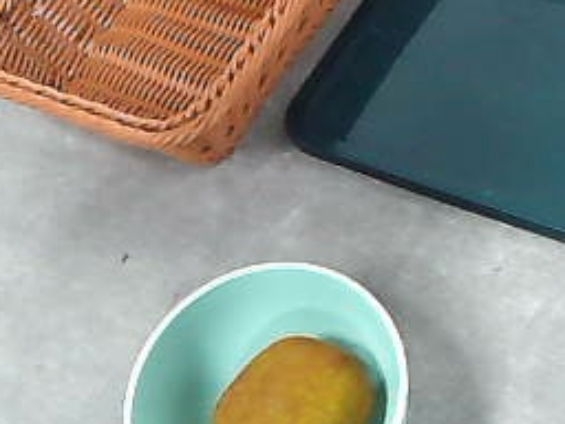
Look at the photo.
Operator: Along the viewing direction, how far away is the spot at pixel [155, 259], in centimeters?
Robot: 52.7 centimeters
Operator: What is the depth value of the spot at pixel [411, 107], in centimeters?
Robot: 52.7 centimeters
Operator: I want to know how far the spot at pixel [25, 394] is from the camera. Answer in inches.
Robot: 19.8 inches
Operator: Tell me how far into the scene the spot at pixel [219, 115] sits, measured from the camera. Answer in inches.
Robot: 19.4 inches
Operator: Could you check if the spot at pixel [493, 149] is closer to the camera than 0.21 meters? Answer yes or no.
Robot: no
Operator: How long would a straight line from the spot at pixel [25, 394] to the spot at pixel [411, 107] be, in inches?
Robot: 9.8 inches
